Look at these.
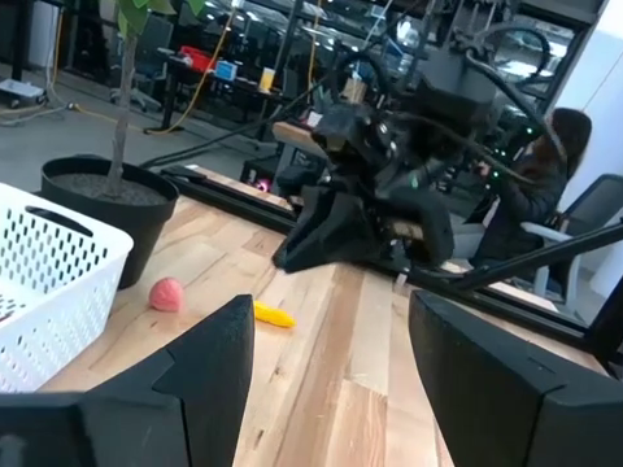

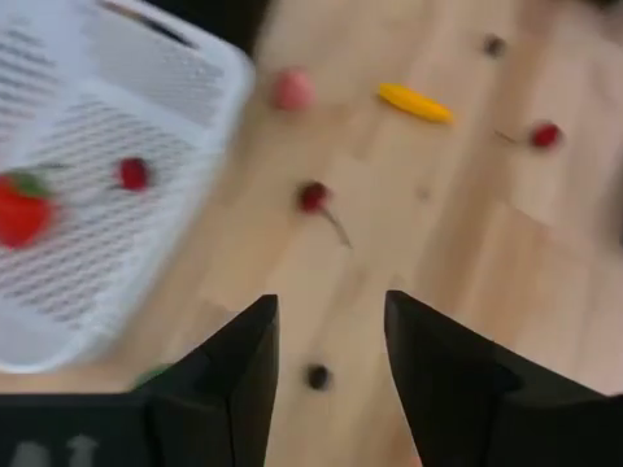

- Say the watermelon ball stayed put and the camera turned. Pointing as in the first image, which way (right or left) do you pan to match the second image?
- Left
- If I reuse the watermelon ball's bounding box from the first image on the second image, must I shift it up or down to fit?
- Up
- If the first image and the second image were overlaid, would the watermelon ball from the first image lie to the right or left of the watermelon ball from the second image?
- Left
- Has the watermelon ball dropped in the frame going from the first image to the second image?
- No
